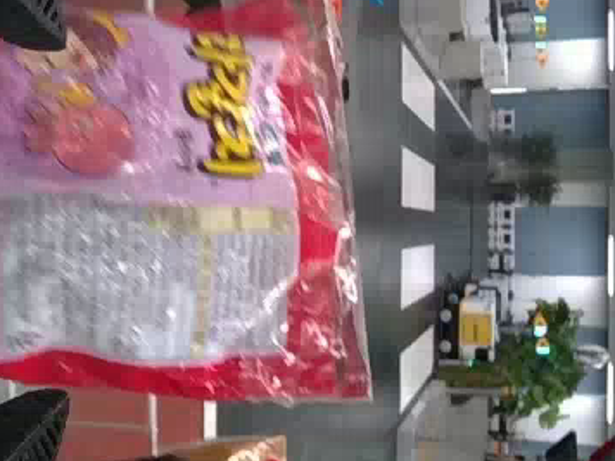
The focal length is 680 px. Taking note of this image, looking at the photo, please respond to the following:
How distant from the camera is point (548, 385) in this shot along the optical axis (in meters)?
6.686

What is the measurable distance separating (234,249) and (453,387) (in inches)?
268.55

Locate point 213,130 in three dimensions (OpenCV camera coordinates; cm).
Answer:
(-3.4, -3.7, 24.9)

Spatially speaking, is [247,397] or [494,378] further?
[494,378]

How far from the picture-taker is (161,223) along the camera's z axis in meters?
0.238

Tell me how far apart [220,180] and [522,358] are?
6.989 meters

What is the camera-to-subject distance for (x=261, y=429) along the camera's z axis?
3345 millimetres

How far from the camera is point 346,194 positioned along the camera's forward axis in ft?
0.935

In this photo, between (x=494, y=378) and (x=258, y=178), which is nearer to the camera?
(x=258, y=178)

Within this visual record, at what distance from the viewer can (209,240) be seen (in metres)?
0.245

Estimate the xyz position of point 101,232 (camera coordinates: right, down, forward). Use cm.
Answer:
(-6.9, 0.0, 23.1)

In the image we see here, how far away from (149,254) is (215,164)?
0.040 metres

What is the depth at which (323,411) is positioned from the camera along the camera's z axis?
4.056 metres

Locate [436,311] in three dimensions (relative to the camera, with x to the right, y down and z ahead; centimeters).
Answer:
(127.1, 80.0, 669.3)

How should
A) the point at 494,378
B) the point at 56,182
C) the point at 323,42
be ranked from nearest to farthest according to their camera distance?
the point at 56,182 < the point at 323,42 < the point at 494,378

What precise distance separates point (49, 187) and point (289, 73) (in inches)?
4.09

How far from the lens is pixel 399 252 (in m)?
5.567

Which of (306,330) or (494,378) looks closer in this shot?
(306,330)

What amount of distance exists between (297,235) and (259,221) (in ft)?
0.058

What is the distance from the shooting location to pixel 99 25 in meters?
0.244

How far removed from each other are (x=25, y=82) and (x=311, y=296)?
0.129 metres

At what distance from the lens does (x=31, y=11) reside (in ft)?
0.501

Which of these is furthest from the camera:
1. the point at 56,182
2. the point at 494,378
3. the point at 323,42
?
the point at 494,378
